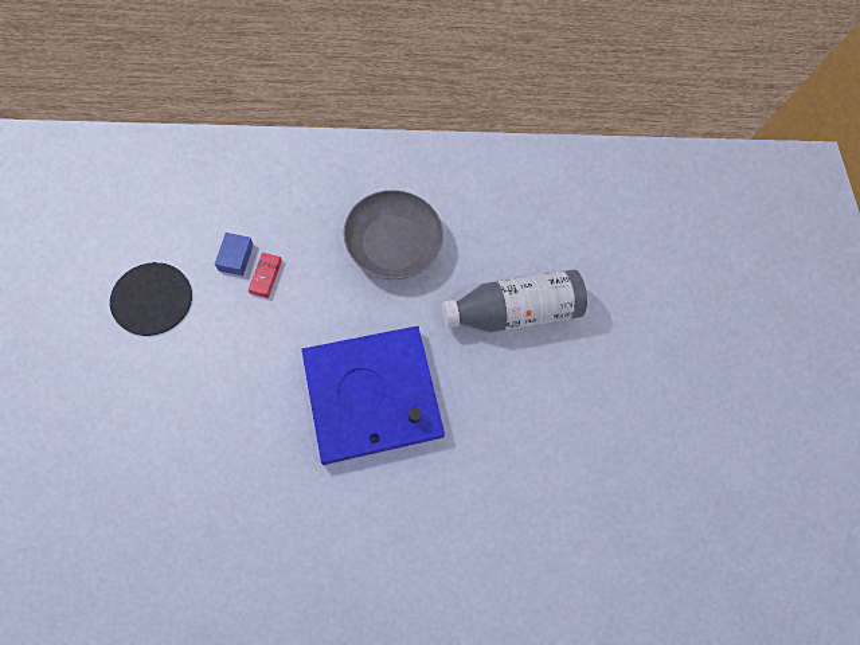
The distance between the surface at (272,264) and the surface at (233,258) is 0.044m.
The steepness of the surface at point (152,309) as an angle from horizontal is 0°.
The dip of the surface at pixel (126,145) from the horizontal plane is 0°.
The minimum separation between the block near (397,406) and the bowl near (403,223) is 0.057m.
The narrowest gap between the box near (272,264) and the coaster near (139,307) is 0.064m.
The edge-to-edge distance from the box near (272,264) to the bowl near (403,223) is 0.078m.
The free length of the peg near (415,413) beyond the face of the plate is 0.020m.
